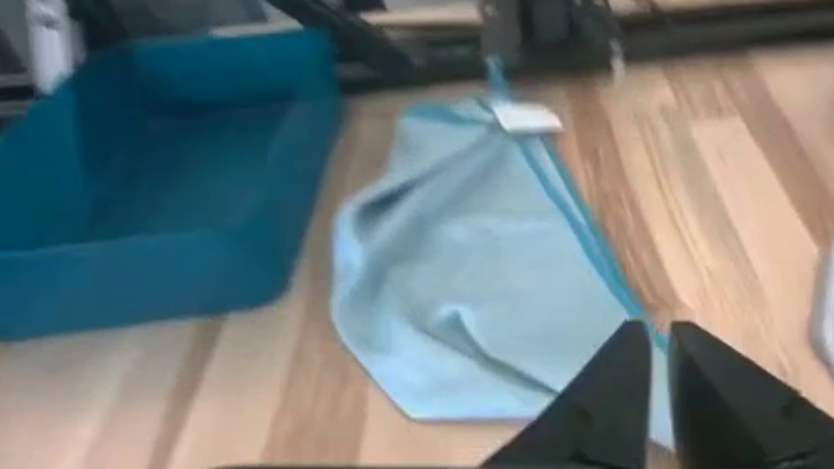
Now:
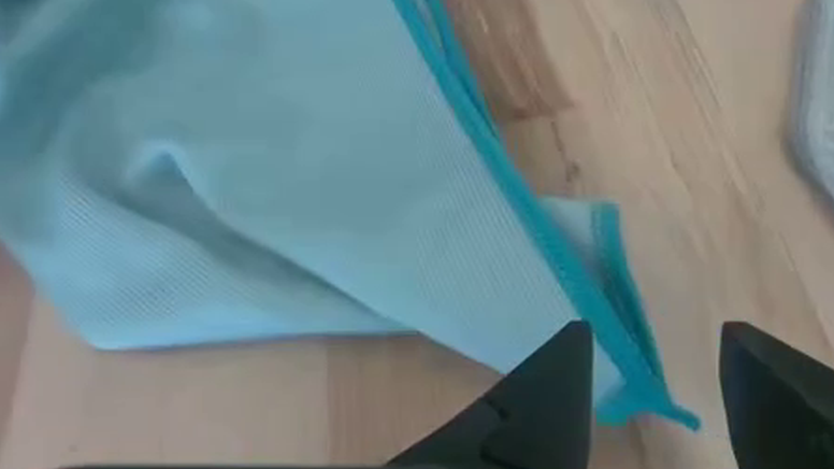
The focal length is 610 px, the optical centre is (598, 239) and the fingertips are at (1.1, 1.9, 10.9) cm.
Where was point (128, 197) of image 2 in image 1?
[432, 333]
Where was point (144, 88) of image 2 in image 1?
[436, 272]
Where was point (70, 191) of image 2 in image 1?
[401, 327]
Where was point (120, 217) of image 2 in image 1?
[429, 344]
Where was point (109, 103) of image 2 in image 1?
[418, 280]
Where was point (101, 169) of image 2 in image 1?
[418, 316]
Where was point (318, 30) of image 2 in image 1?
[533, 250]
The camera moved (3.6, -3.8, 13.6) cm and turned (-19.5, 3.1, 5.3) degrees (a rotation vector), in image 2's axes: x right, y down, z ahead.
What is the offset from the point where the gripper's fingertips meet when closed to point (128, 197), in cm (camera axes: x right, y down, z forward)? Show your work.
In image 1: (432, 333)
Lens distortion: small
Without the rotation = (432, 333) rotated by (19.5, -3.1, -5.3) degrees = (395, 140)
Shift in x = 395 - 128 = 267 px
Pixels from centre = 395 - 598 = -203 px
Depth = (focal length * move right - pixels from centre * move ahead) / shift = (610 * 3.6 - (-203) * 13.6) / 267 = (2196 - (-2760.8)) / 267 = 4956.8 / 267 = 18.6 cm
Right of the camera: about -14.5 cm
Down from the camera: about -1.3 cm
Offset = (right, down, depth) - fingertips = (-14.5, -1.3, 18.6) - (1.1, 1.9, 10.9) = (-15.6, -3.2, 7.7) cm
If I closed now, would that point be between the fingertips? no
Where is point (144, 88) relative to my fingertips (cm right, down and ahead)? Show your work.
In image 1: (436, 272)
Lens distortion: small
Without the rotation = (436, 272) rotated by (19.5, -3.1, -5.3) degrees = (387, 76)
Shift in x = 387 - 144 = 243 px
Pixels from centre = 387 - 598 = -211 px
Depth = (focal length * move right - pixels from centre * move ahead) / shift = (610 * 3.6 - (-211) * 13.6) / 243 = (2196 - (-2869.6)) / 243 = 5065.6 / 243 = 20.8 cm
Right of the camera: about -15.7 cm
Down from the camera: about -5.2 cm
Offset = (right, down, depth) - fingertips = (-15.7, -5.2, 20.8) - (1.1, 1.9, 10.9) = (-16.8, -7.1, 9.9) cm
If I closed now, would that point be between the fingertips? no
